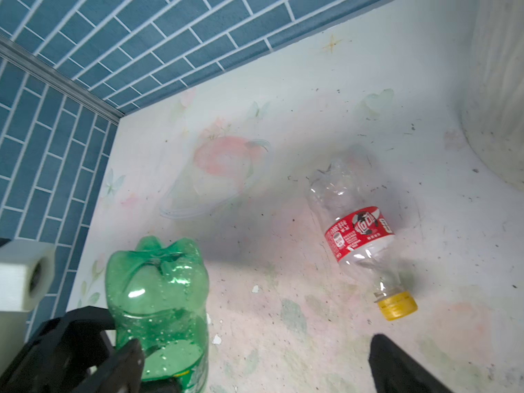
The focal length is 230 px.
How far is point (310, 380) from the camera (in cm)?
26.7
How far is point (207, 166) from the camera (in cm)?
45.3
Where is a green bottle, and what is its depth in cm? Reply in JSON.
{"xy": [157, 278], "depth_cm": 13.4}
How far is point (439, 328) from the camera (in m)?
0.221
